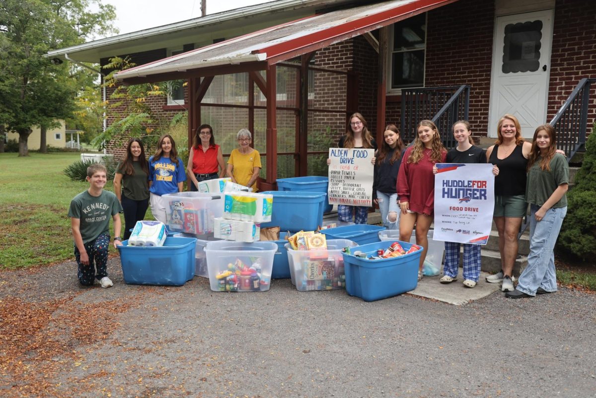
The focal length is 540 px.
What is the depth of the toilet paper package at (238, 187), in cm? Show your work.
Opposite edges: (223, 188), (252, 188)
Real size ≈ 33.4 cm
Size in pixels = 252 - 223 = 29 px
Depth = focal length * real size / size in pixels = 540 * 33.4 / 29 = 621.9 cm
